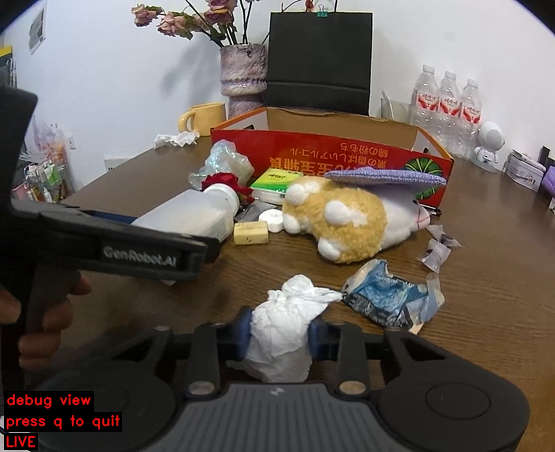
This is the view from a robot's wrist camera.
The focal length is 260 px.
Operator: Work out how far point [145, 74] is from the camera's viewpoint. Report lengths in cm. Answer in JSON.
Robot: {"answer_cm": 73.9}
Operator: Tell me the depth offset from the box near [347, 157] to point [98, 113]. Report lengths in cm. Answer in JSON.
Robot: {"answer_cm": 62.3}
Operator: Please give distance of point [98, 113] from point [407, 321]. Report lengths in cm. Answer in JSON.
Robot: {"answer_cm": 145.2}
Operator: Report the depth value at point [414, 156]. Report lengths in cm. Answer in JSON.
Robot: {"answer_cm": 26.9}
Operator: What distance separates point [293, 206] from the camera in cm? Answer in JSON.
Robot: {"answer_cm": 23.0}
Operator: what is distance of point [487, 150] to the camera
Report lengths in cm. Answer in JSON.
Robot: {"answer_cm": 48.1}
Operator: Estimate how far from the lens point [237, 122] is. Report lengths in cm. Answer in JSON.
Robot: {"answer_cm": 39.4}
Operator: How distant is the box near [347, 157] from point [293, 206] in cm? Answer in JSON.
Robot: {"answer_cm": 12.5}
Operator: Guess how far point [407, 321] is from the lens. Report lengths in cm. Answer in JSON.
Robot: {"answer_cm": 15.2}
